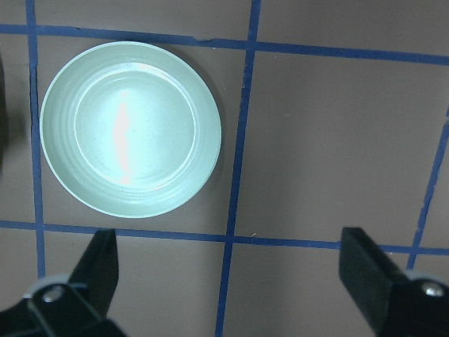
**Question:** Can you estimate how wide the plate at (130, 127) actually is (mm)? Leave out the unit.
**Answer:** 197

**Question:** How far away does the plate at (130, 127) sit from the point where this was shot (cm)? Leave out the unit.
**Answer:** 42.1

